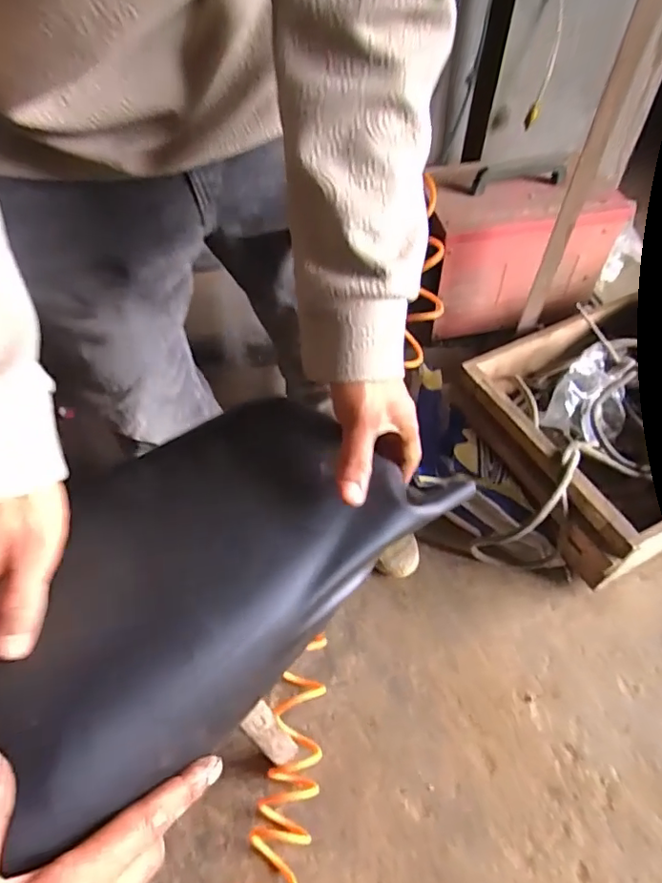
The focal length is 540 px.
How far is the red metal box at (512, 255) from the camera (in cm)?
109.8
